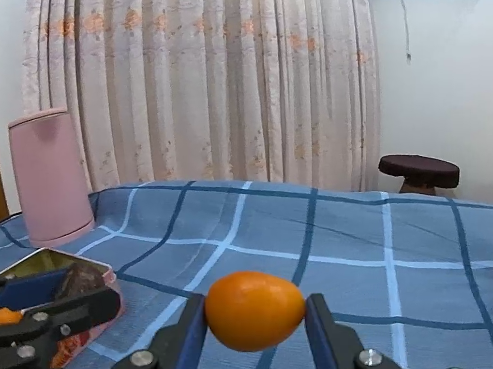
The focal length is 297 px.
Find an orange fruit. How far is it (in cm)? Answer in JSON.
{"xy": [255, 311], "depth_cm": 10.8}
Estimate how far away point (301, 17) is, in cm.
147.1
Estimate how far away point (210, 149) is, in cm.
134.9
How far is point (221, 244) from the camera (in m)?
0.391
